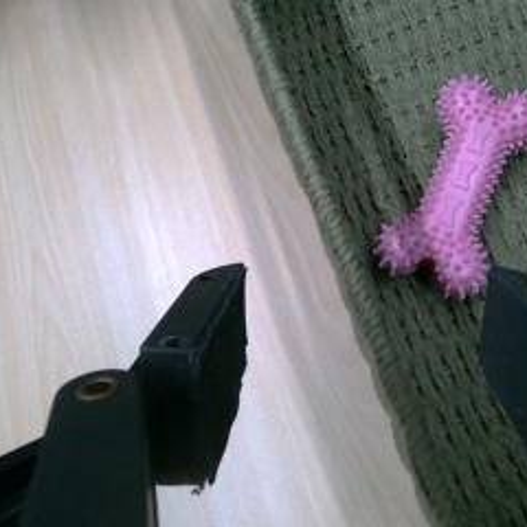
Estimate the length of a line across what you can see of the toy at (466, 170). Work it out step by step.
True size ≈ 9.8 cm
Endpoints: (430, 264), (496, 94)
Size in pixels = √((496 - 430)² + (264 - 94)²) = 182 px
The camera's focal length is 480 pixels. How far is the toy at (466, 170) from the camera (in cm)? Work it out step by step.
Depth = focal length · true size / size in pixels = 480 · 9.8 / 182 = 25.8 cm
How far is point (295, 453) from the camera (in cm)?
25.3
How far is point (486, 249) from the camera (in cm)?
26.3
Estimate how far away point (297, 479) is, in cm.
25.0
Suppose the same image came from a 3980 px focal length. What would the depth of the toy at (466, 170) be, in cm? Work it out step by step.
Depth = focal length · true size / size in pixels = 3980 · 9.8 / 182 = 214.3 cm
